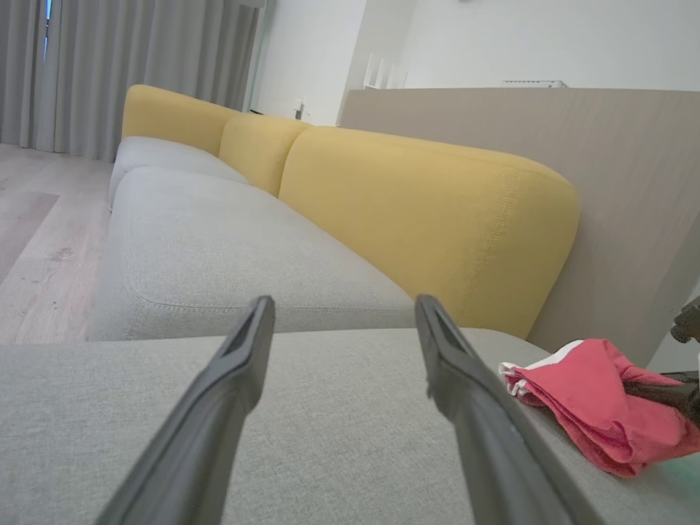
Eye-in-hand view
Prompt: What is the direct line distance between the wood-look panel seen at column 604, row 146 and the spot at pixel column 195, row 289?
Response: about 91.9cm

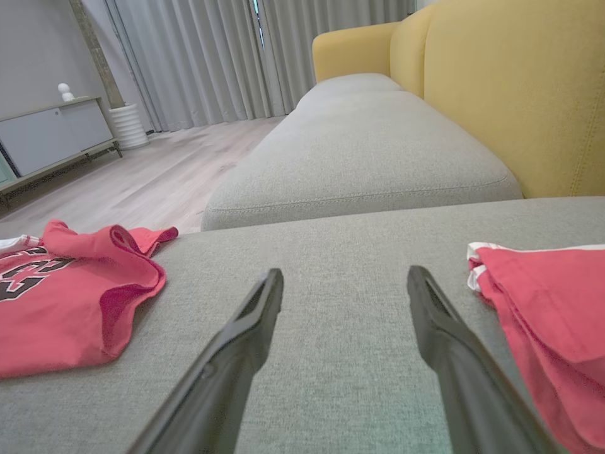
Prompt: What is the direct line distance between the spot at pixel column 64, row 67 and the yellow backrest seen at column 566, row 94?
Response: about 352.2cm

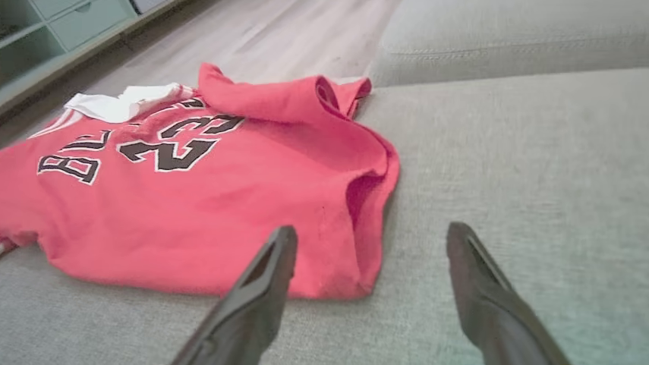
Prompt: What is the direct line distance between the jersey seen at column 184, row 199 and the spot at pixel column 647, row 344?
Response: about 22.9cm

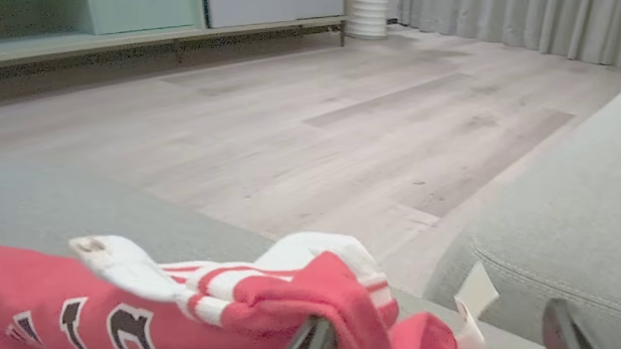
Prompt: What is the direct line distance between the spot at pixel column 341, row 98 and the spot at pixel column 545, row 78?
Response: about 123.4cm

